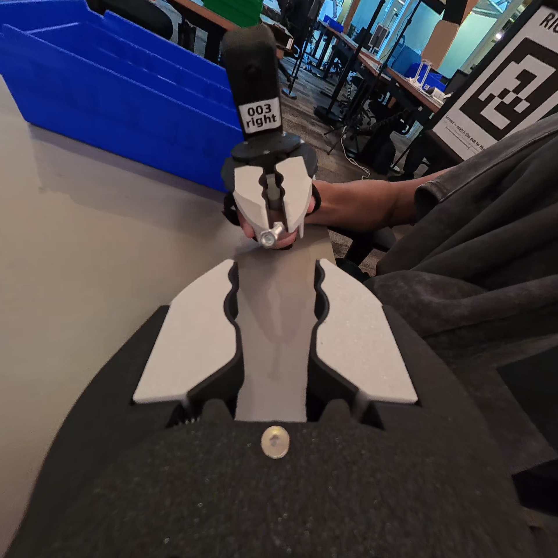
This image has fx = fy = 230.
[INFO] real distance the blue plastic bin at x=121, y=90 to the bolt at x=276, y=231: 27 cm
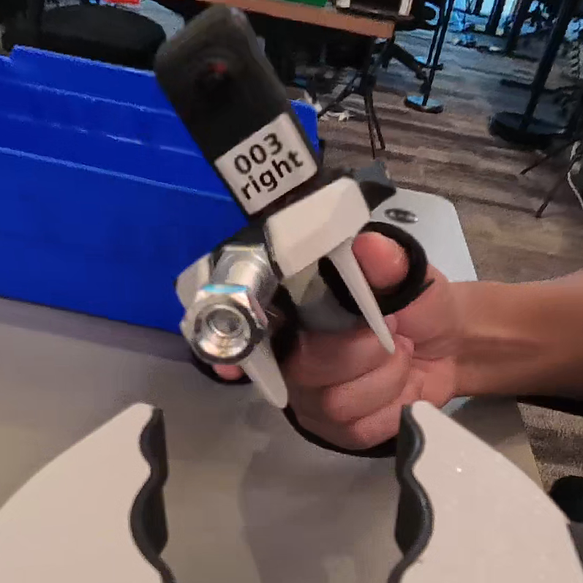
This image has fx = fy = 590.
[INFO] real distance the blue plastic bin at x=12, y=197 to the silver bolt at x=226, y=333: 27 cm
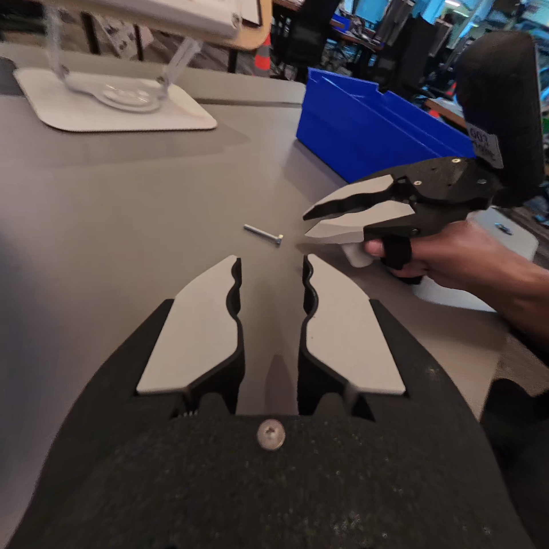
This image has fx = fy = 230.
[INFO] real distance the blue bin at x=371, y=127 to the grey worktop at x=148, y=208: 32 cm
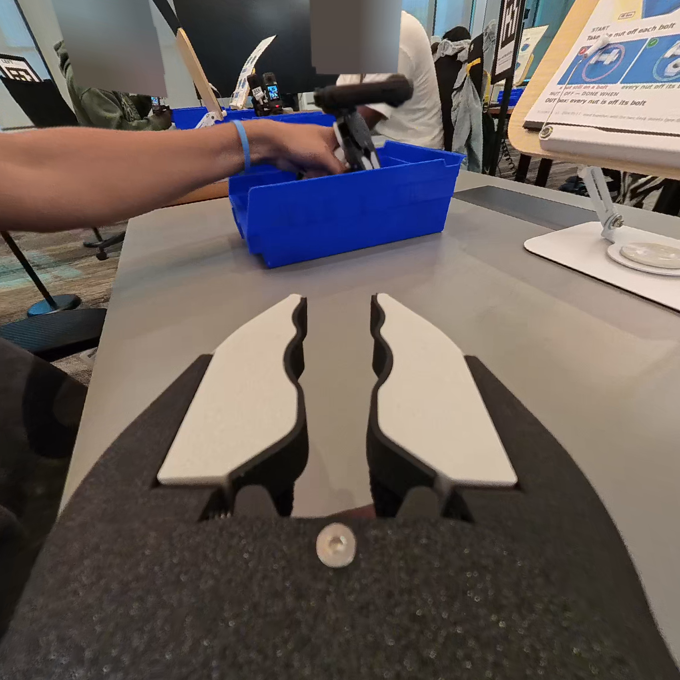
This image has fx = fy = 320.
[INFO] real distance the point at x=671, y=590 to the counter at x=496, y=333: 18 cm
